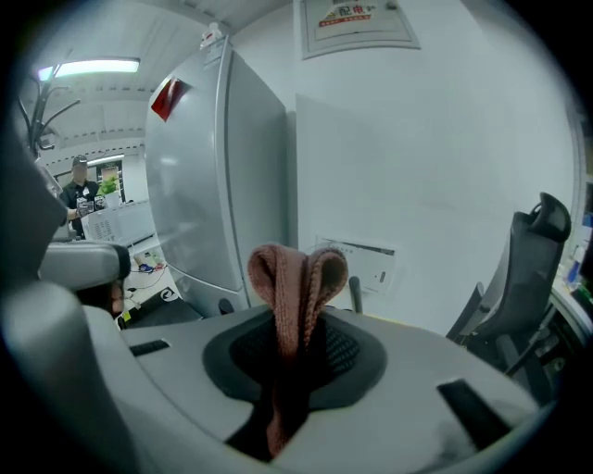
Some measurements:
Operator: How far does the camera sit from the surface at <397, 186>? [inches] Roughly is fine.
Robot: Roughly 15 in.
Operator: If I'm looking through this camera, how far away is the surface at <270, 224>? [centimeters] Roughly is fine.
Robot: Roughly 66 cm.
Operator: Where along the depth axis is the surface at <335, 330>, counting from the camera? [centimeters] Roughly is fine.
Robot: Roughly 6 cm.
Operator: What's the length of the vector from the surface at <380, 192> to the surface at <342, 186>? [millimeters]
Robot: Roughly 133 mm.
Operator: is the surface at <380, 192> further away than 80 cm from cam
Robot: No.
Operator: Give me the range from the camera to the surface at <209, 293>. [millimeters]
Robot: Roughly 483 mm.
